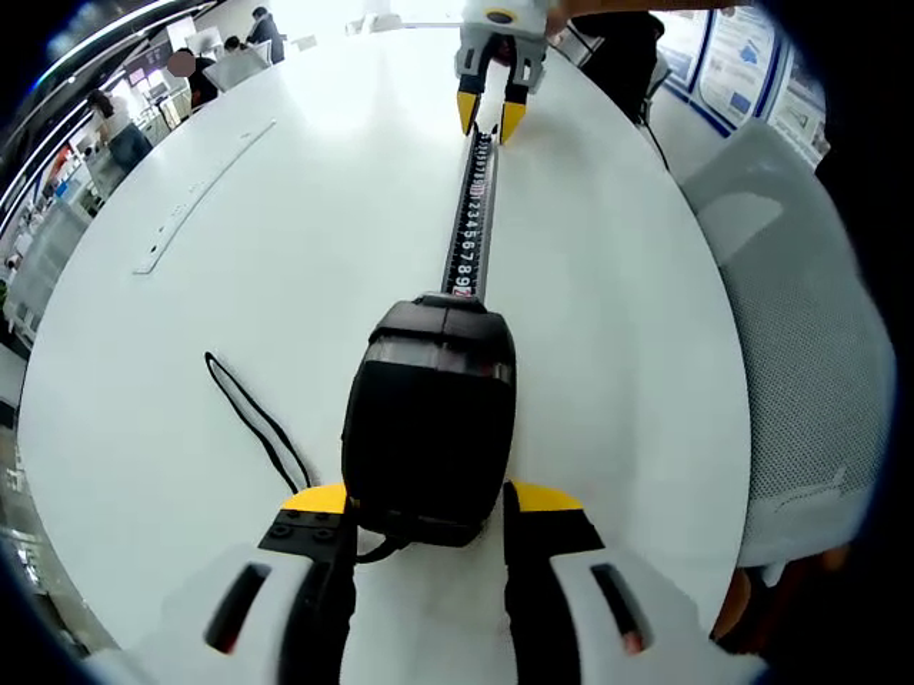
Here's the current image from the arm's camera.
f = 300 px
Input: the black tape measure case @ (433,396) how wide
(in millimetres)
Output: approximately 40 millimetres
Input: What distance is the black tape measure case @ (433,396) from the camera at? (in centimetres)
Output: approximately 6.9 centimetres
